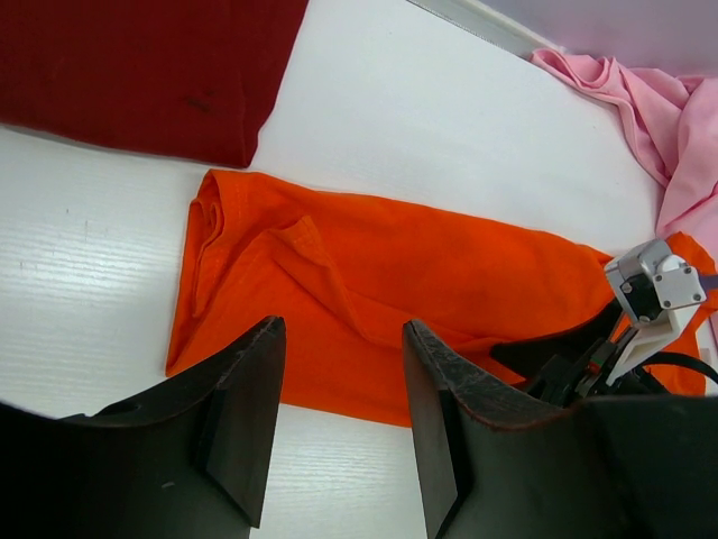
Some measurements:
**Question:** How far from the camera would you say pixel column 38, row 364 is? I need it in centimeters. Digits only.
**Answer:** 26.2

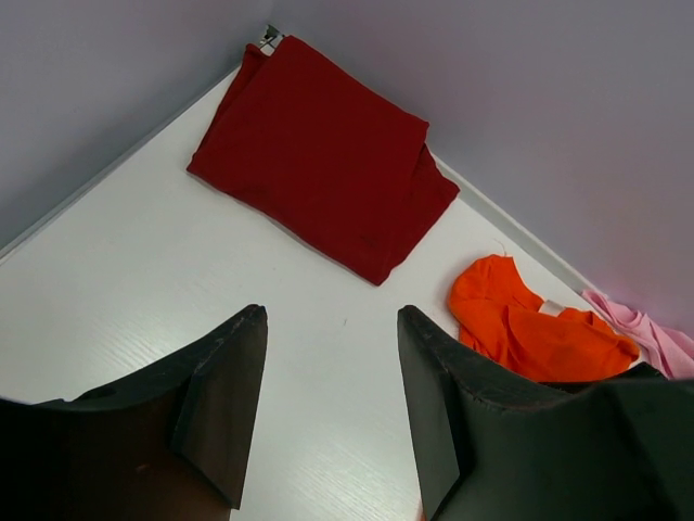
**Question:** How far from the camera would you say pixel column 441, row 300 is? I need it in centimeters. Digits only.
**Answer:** 50.9

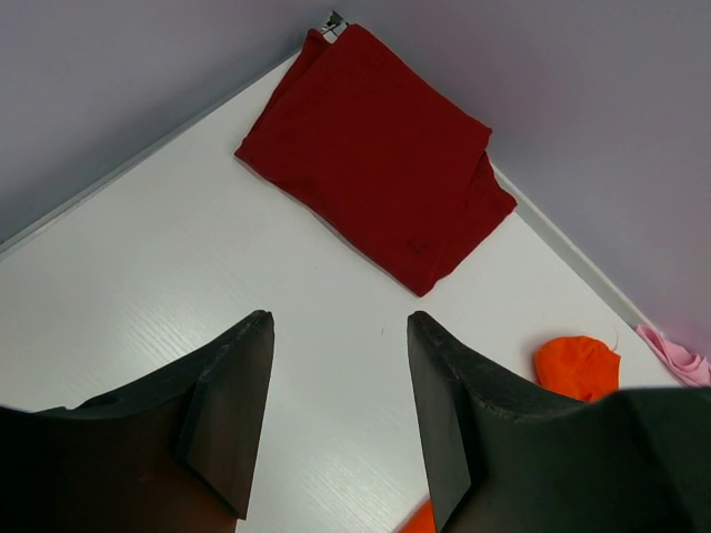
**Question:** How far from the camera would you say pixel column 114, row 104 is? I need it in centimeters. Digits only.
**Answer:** 35.3

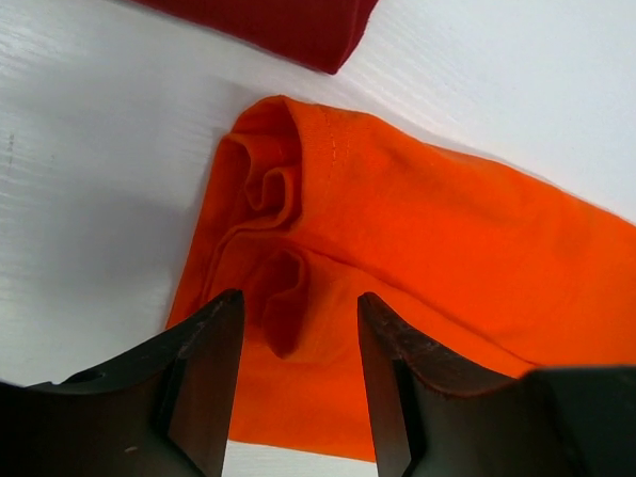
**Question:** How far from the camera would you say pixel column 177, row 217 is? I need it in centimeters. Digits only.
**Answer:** 15.1

